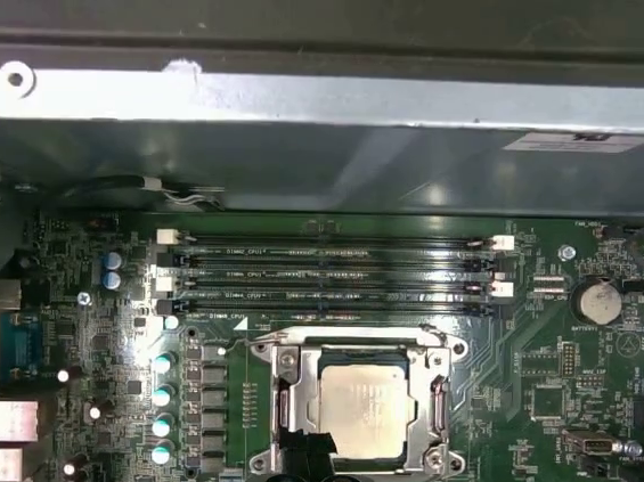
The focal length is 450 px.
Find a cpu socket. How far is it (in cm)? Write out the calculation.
Location: (368, 386)
Endpoints: (273, 404), (450, 406)
Apparent size = √((450 - 273)² + (406 - 404)²) = 177 px
Actual size ≈ 8.3 cm
Distance = focal length × actual size / apparent size = 450 × 8.3 / 177 = 21.1 cm
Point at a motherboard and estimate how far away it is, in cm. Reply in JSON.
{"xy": [465, 353], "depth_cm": 21.7}
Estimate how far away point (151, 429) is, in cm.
21.4
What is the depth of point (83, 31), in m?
0.062
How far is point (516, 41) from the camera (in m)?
0.063
